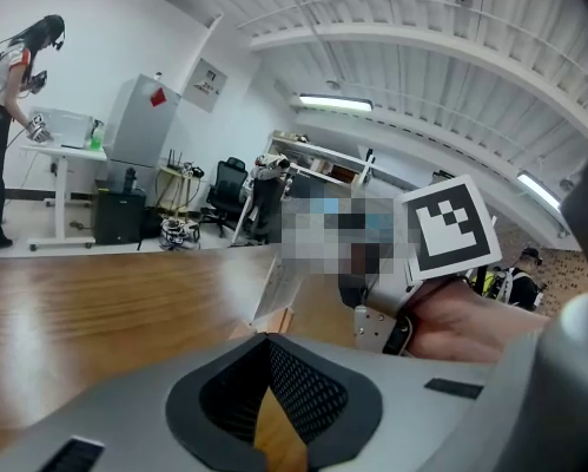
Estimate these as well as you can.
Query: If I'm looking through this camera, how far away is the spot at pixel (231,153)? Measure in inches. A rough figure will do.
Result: Roughly 105 in.
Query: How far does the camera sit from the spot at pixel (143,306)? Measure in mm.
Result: Approximately 205 mm.
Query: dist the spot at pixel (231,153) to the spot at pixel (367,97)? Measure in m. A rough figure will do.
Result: ~2.41 m
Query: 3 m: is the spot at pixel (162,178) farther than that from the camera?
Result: no
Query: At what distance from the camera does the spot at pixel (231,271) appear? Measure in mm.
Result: Somewhere near 428 mm.
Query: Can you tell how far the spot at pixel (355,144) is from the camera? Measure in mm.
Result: Its depth is about 3518 mm.
